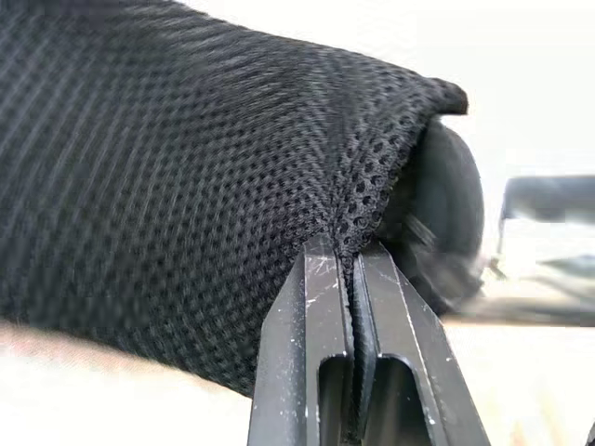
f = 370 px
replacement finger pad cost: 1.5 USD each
1. What's the camera's distance to the surface at (430, 174) (millimeters)?
Roughly 81 millimetres.
2. Could you estimate how far the point @ (187, 177) is from the camera (millimeters)?
I'd estimate 105 millimetres.
3. Which would the camera see as farther away: the surface at (420, 177) or the surface at (177, 141)?
It's the surface at (177, 141).
4. The surface at (196, 249) and the point @ (187, 177): distance (millimeters)?
It comes to 21 millimetres.
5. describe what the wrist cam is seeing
A dark gripper is pinching the edge of a piece of black mesh fabric, with a blurry dark rounded object behind it and a bright, washed-out background.
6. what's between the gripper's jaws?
The edge of the black mesh fabric is between the jaws.
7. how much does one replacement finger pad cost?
One replacement finger pad costs 1.5 USD.
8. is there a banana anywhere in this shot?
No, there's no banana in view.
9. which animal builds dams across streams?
The beaver
